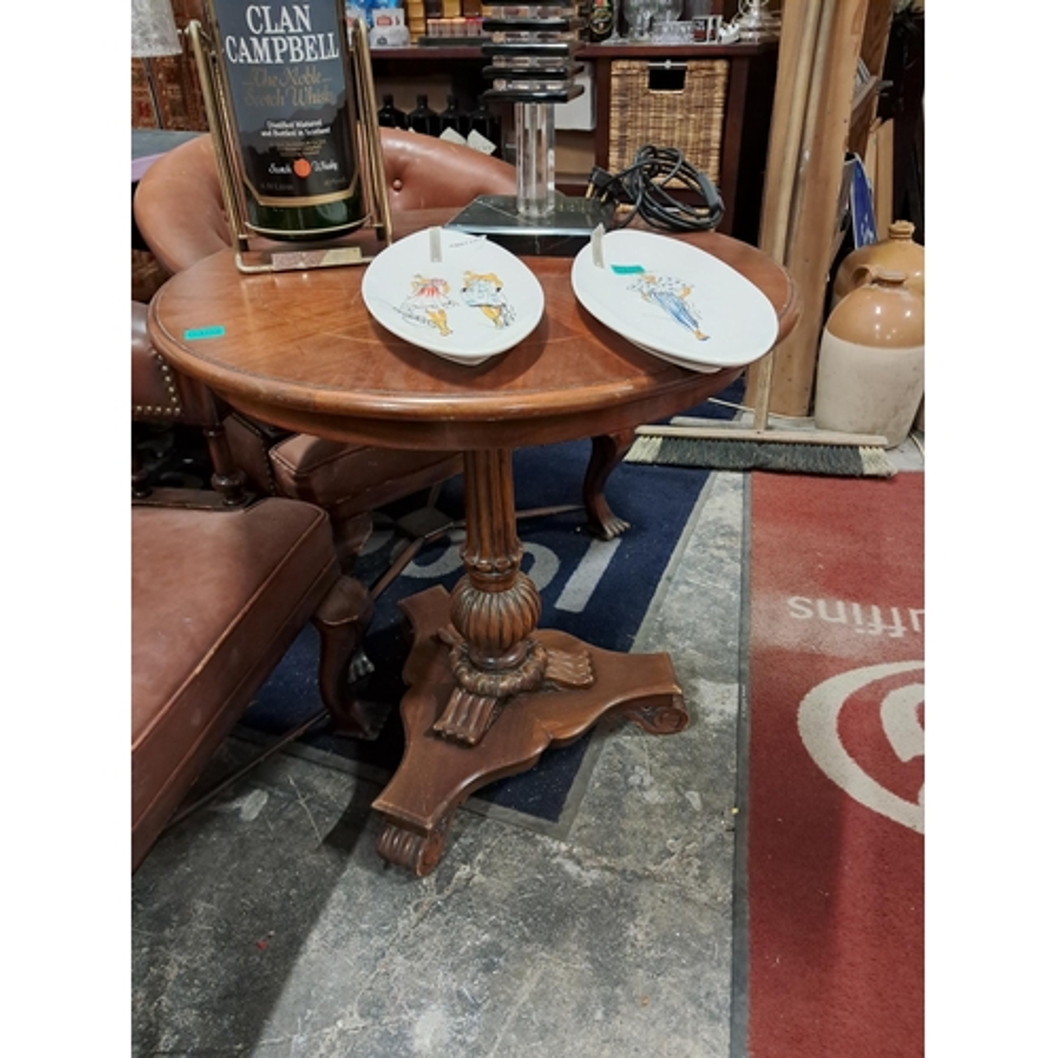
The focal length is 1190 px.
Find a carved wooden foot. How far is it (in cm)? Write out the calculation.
Location: (511, 726)
Opposite edges: (373, 805), (667, 654)
Apparent span = sqrt((667 - 373)^2 + (805 - 654)^2) = 331 px
Real span: about 47.4 cm
Depth = focal length * real span / apparent span = 1190 * 47.4 / 331 = 170.4 cm
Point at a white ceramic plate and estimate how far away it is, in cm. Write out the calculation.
Location: (676, 301)
Opposite edges: (576, 259), (773, 343)
Apparent span = sqrt((773 - 576)^2 + (343 - 259)^2) = 214 px
Real span: about 22.8 cm
Depth = focal length * real span / apparent span = 1190 * 22.8 / 214 = 126.8 cm
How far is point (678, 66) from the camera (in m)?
2.450
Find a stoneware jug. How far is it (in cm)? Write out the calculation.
Location: (872, 360)
Opposite edges: (860, 432), (889, 271)
Apparent span = sqrt((889 - 860)^2 + (432 - 271)^2) = 164 px
Real span: about 33.6 cm
Depth = focal length * real span / apparent span = 1190 * 33.6 / 164 = 243.8 cm
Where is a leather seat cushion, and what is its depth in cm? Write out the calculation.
Location: (208, 633)
Opposite edges: (136, 862), (271, 498)
Apparent span = sqrt((271 - 136)^2 + (862 - 498)^2) = 388 px
Real span: about 44.2 cm
Depth = focal length * real span / apparent span = 1190 * 44.2 / 388 = 135.6 cm
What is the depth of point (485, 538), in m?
1.594
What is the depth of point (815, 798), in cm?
165.2
